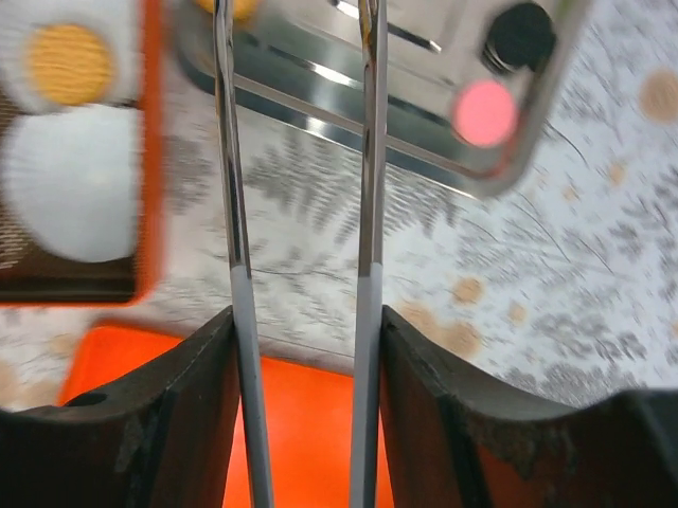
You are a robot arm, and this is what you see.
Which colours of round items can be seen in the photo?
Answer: Pink, black, white and yellow
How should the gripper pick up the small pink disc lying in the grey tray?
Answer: Close the fingers gently on its opposite edges and lift it straight up.
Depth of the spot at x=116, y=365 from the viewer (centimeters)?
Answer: 29.7 centimeters.
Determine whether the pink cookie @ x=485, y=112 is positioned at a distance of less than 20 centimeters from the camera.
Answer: No.
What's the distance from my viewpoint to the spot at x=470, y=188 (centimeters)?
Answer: 33.3 centimeters.
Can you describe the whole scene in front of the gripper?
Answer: The gripper's two long metal fingers reach over a light surface printed with leaf shapes and tan spots. A grey tray at the top holds small round pieces, and an orange-rimmed container on the left holds white and yellow round items. A bright orange object lies at the bottom, partly hidden by the gripper.
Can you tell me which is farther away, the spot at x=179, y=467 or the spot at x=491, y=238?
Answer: The spot at x=491, y=238.
